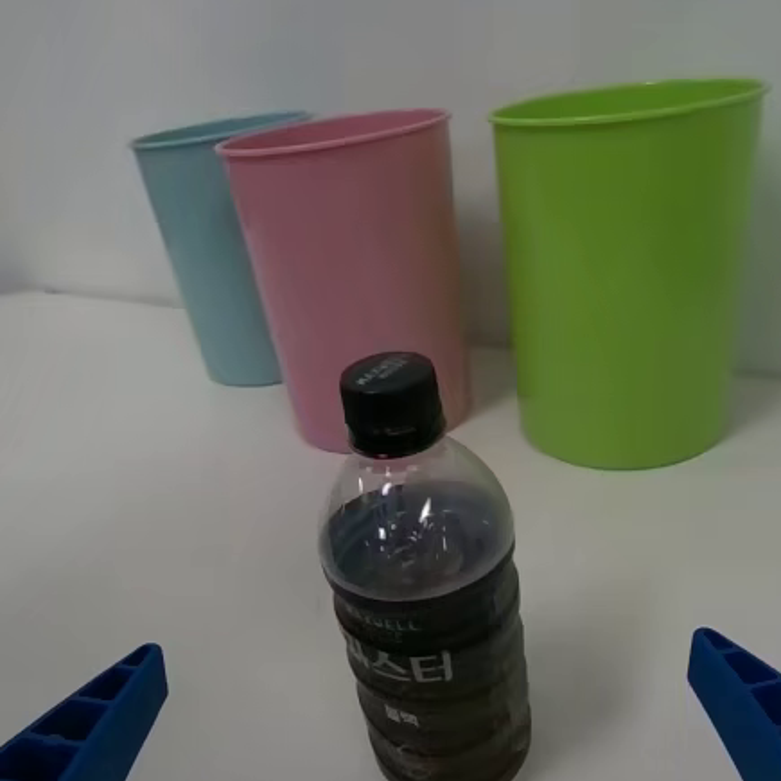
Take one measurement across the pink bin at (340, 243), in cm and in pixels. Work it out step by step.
Physical size ≈ 14.0 cm
Opposite edges: (263, 299), (456, 257)
Size in pixels = √((456 − 263)² + (299 − 257)²) = 198 px
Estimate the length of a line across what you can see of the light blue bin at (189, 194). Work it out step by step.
Physical size ≈ 26.7 cm
Opposite edges: (218, 120), (254, 385)
Size in pixels = √((254 − 218)² + (385 − 120)²) = 267 px
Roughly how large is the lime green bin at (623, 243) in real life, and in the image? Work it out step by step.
Physical size ≈ 26.2 cm
Opposite edges: (626, 87), (665, 463)
Size in pixels = √((665 − 626)² + (463 − 87)²) = 378 px
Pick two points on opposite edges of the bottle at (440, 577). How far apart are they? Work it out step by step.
Physical size ≈ 6.3 cm
Opposite edges: (332, 588), (516, 571)
Size in pixels = √((516 − 332)² + (588 − 571)²) = 185 px
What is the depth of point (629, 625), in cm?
35.7
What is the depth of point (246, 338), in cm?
64.6
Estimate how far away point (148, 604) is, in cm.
41.8
